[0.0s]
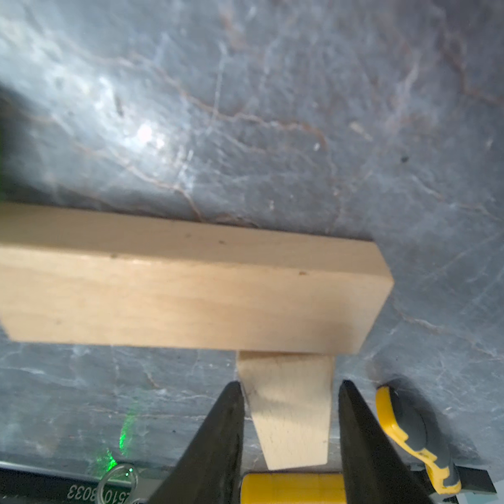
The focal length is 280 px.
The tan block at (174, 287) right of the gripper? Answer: No.
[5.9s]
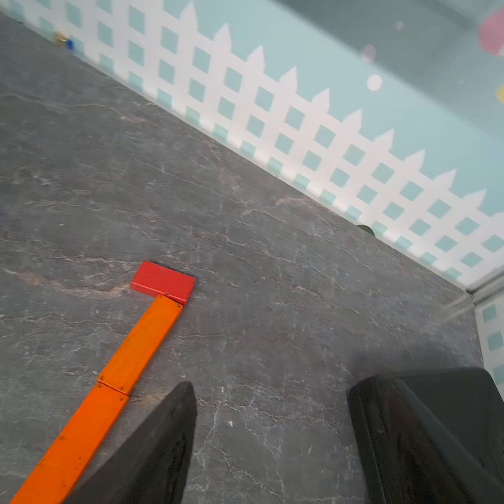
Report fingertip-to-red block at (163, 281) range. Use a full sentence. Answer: From the fingertips, the distance to the red block at (163, 281) comes to 26.8 centimeters.
